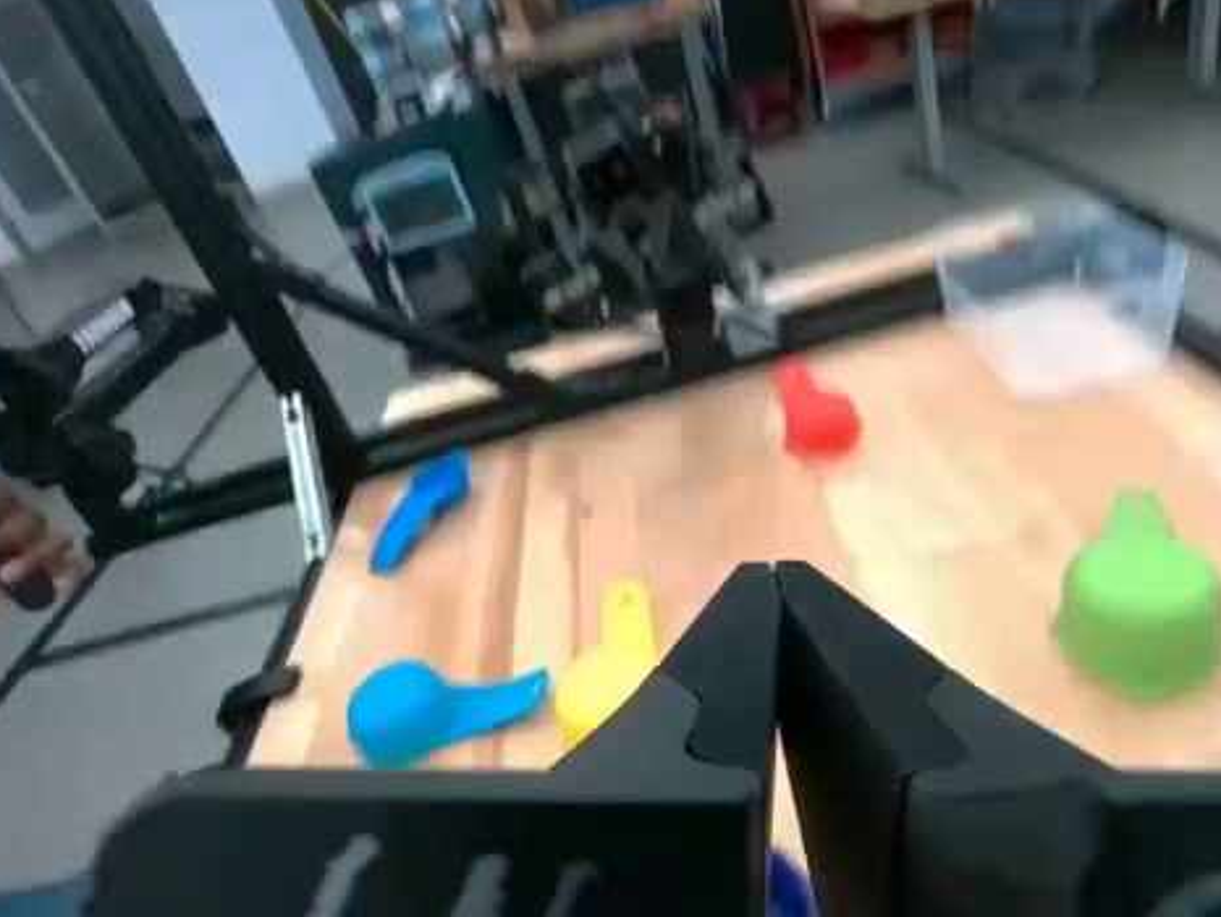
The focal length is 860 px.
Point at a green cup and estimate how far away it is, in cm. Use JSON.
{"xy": [1138, 624], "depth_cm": 40.6}
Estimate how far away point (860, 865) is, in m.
0.070
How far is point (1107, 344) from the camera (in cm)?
61.6
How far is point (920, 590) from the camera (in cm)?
50.9
